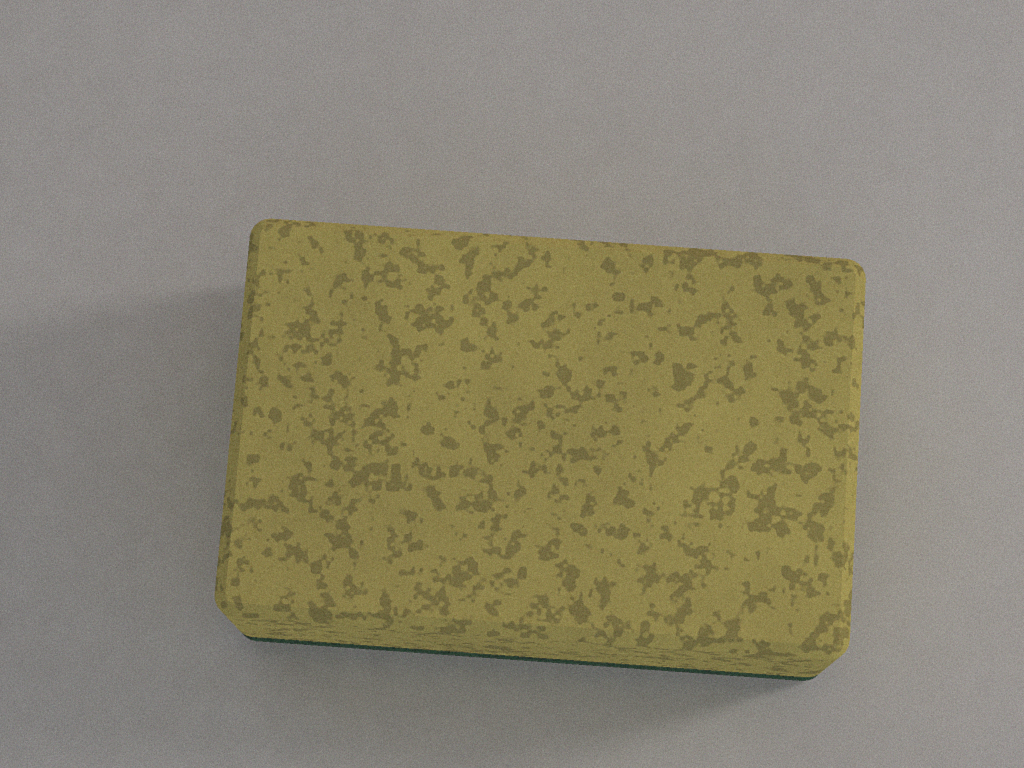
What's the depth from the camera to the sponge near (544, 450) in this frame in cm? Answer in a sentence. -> In this image, the depth of the sponge near (544, 450) is roughly 40.9 cm.
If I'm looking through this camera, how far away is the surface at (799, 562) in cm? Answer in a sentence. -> The picture puts the surface at (799, 562) at a depth of 40.5 cm.
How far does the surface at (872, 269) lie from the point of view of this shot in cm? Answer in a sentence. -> By my estimate, the surface at (872, 269) is 45.6 cm from the camera.
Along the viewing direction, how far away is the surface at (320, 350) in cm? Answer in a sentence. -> In camera coordinates, the surface at (320, 350) has a depth of 41.3 cm.
